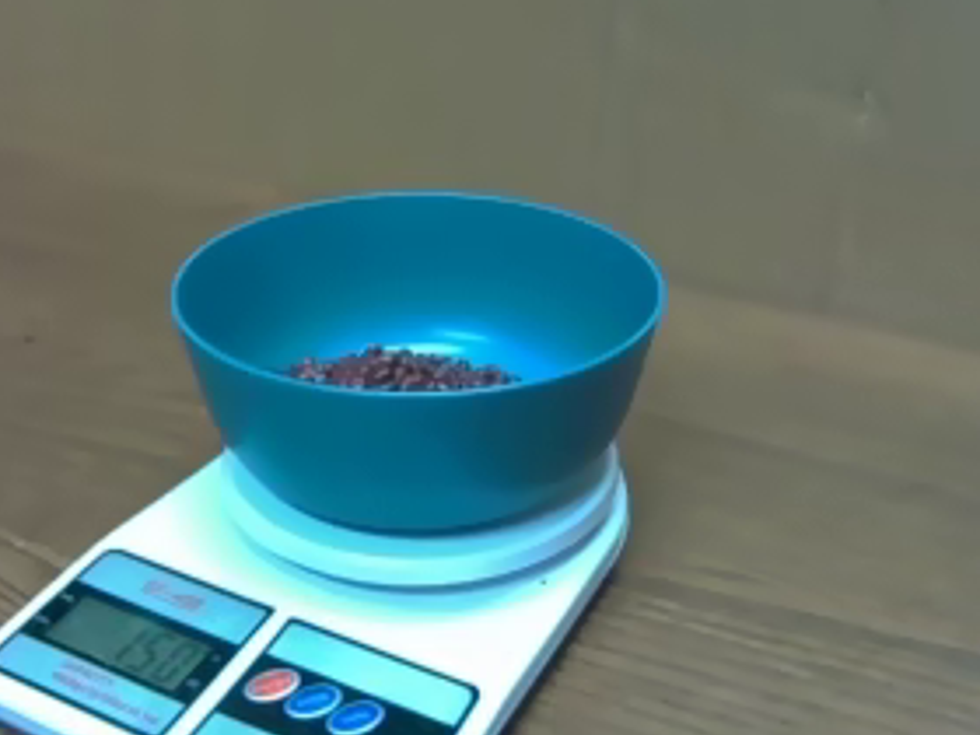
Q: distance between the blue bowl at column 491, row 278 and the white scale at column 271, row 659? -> around 18.5 cm
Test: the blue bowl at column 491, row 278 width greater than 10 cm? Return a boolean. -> true
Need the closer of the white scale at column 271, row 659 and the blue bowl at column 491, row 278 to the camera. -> the white scale
